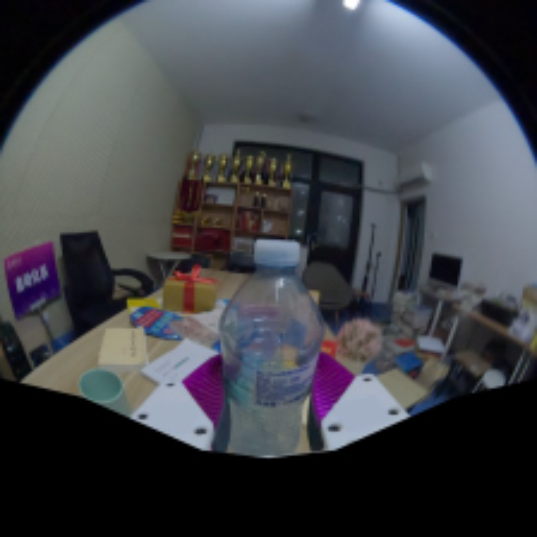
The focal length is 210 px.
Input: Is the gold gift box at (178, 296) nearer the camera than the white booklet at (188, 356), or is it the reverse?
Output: When the gold gift box at (178, 296) and the white booklet at (188, 356) are compared by distance to the camera, the closer is the white booklet.
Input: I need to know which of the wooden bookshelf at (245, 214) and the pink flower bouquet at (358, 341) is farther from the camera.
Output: Between the wooden bookshelf at (245, 214) and the pink flower bouquet at (358, 341), the greater distance from the camera belongs to the wooden bookshelf.
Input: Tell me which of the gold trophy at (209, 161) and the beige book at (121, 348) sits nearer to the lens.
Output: Of the gold trophy at (209, 161) and the beige book at (121, 348), the one in front from the camera's view is the beige book.
